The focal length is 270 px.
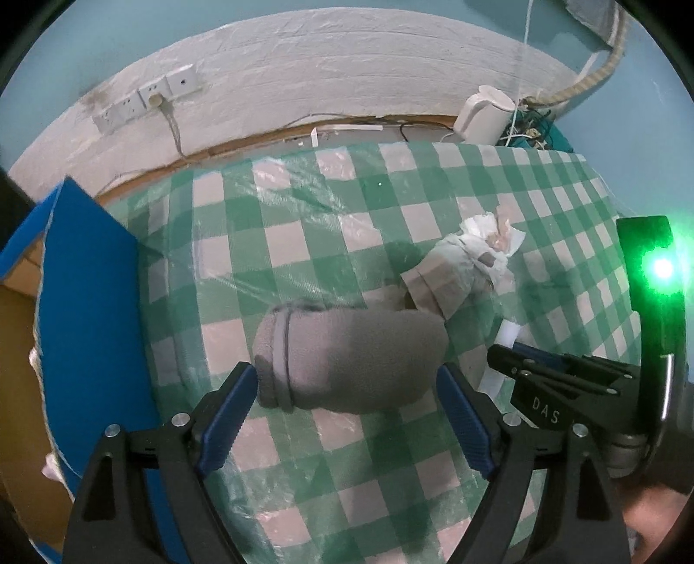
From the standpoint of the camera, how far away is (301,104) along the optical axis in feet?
2.02

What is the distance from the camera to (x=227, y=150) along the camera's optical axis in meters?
0.68

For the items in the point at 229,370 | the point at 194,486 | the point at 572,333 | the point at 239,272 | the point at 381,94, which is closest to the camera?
the point at 194,486

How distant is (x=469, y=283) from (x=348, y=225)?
10.5 cm

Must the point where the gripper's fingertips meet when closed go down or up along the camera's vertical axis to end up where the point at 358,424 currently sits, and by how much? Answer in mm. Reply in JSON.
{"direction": "down", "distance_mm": 57}

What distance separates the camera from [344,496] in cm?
14.7

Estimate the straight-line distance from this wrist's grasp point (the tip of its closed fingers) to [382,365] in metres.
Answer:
0.02

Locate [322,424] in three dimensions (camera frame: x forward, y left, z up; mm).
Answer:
(165, 15, -90)

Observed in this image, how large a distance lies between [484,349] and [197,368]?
222 mm

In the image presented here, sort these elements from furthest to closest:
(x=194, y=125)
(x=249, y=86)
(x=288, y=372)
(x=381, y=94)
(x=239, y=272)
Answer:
(x=381, y=94), (x=194, y=125), (x=249, y=86), (x=239, y=272), (x=288, y=372)

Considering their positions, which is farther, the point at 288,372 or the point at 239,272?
the point at 239,272

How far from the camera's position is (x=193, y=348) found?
16.2 cm

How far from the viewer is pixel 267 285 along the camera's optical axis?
7.38 inches

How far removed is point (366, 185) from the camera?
21.9 cm

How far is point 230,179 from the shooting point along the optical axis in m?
0.20

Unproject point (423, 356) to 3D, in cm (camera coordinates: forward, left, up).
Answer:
(13.1, -4.0, -3.3)

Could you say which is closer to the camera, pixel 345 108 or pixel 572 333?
pixel 572 333

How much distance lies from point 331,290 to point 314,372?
0.284ft

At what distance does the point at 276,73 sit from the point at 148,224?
0.57 m

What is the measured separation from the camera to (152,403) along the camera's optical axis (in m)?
0.15

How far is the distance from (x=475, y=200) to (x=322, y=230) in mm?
156

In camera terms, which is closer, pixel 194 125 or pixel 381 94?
pixel 194 125

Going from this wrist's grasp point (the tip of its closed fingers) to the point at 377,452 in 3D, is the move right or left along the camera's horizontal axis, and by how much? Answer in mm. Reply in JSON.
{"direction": "right", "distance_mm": 23}

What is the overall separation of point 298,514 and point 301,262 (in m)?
0.19

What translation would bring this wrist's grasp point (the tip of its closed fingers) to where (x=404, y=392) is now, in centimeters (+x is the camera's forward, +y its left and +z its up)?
(0.2, -3.2, -1.9)

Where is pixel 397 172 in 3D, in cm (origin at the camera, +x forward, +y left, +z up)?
(22.3, -4.8, 11.0)

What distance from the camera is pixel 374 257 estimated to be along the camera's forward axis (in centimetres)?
20.9
